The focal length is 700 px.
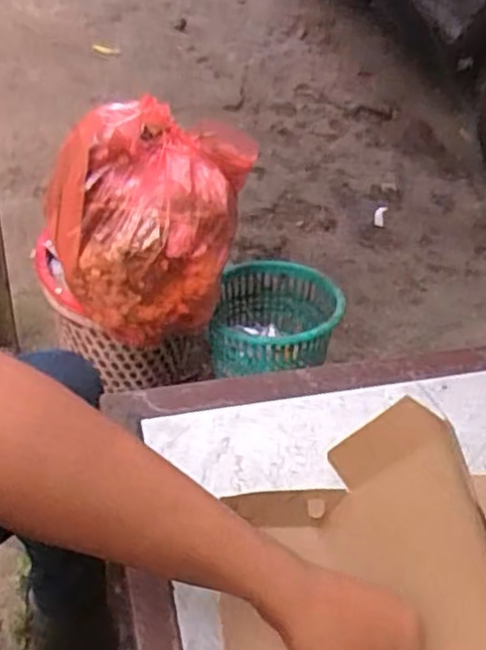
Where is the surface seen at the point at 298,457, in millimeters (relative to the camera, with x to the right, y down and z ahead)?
(50, 122, 646)

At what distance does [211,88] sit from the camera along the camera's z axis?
7.137ft

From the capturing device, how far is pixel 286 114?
6.877 feet

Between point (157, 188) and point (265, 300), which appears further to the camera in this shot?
point (265, 300)

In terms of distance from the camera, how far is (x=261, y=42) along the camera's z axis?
236.7 centimetres

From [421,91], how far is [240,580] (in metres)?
1.992

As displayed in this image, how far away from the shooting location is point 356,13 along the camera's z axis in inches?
93.48

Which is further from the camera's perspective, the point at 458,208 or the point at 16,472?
the point at 458,208

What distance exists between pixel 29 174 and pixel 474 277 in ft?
3.901

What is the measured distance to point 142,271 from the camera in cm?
102.2

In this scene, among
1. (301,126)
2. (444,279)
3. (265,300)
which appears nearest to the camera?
(265,300)

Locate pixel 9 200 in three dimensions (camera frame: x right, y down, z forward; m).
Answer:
(-0.612, -0.325, 1.806)

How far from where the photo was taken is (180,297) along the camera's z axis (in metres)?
1.055

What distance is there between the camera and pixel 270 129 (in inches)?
81.34

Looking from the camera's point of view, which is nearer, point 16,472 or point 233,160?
point 16,472

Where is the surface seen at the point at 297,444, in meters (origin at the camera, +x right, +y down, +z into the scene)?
(0.050, 0.112, 0.656)

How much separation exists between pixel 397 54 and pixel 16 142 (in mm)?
1184

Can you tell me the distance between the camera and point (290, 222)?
1.873 m

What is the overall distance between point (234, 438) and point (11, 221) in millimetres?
1301

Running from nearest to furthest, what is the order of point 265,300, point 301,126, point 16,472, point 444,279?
point 16,472 < point 265,300 < point 444,279 < point 301,126

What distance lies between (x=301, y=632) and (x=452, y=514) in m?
0.135

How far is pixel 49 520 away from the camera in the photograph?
40.5 cm

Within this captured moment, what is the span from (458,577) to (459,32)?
200.4 cm
